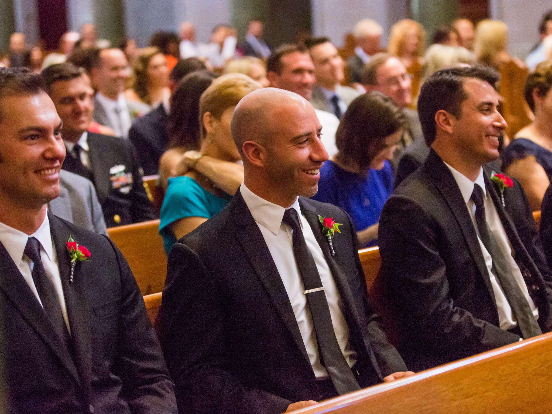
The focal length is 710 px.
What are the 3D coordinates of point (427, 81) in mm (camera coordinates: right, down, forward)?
(615, -508, 2850)

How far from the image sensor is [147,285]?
11.7ft

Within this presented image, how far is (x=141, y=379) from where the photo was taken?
2019mm

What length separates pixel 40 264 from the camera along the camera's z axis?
1.87 metres

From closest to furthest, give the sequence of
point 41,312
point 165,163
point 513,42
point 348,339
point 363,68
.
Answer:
point 41,312, point 348,339, point 165,163, point 363,68, point 513,42

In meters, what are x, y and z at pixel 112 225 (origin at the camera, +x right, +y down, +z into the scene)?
(-0.91, 0.10, 3.97)

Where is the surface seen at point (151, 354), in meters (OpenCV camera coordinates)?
(-0.36, 0.43, 2.05)

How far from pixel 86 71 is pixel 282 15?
10.8 m

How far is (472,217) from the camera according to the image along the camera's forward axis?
2.64 m

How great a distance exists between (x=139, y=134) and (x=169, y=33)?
201 inches

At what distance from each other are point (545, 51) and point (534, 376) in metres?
5.74

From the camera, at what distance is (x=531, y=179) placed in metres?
3.91

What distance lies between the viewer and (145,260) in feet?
11.5

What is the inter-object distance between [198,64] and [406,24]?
362cm

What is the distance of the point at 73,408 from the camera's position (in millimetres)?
1835

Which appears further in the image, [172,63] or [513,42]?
[513,42]

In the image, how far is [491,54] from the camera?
793 centimetres

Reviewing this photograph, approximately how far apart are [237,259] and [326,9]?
11.8 metres

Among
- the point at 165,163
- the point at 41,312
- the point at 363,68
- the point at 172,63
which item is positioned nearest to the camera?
the point at 41,312

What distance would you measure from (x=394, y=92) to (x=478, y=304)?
295cm

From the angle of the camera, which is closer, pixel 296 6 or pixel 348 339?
pixel 348 339

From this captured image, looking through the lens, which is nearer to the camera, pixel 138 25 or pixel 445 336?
pixel 445 336

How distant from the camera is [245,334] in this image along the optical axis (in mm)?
2108
